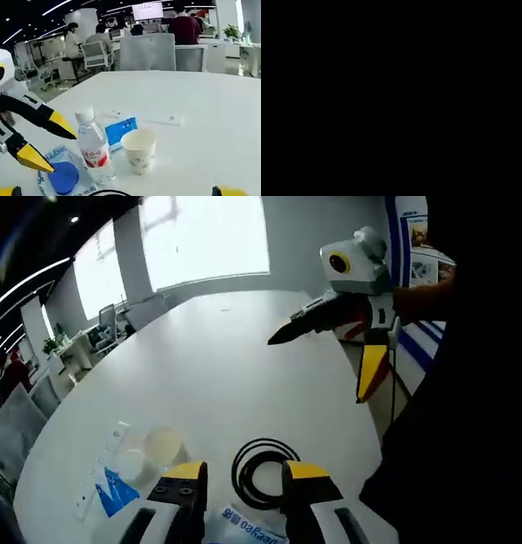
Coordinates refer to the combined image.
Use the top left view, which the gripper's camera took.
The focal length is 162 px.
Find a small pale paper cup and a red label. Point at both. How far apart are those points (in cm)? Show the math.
Small pale paper cup: at (140, 150), depth ~ 30.8 cm
Red label: at (97, 159), depth ~ 30.5 cm
Offset in the image plane ~ 8.6 cm
Depth offset = 30.8 - 30.5 = 0.3 cm
Straight-line distance = sqrt(offset in the image plane**2 + depth offset**2) = sqrt(8.6**2 + 0.3**2) = 8.6 cm
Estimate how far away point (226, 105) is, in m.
0.524
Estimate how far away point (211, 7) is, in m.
4.117
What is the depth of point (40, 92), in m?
4.054
